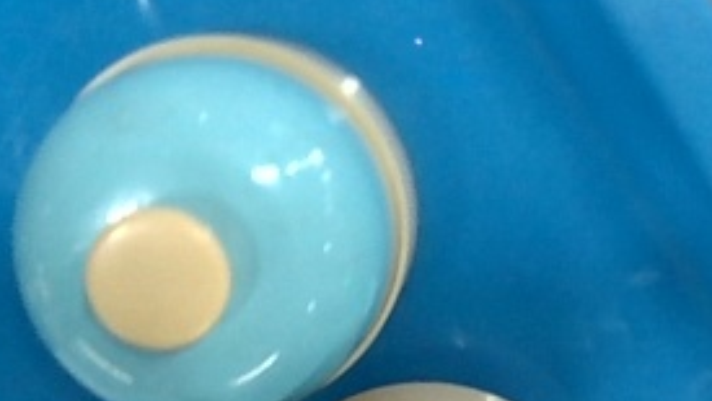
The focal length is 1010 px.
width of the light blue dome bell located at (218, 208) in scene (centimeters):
6.4
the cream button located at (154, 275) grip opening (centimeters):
2.0
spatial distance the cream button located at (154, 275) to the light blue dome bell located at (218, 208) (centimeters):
1.3
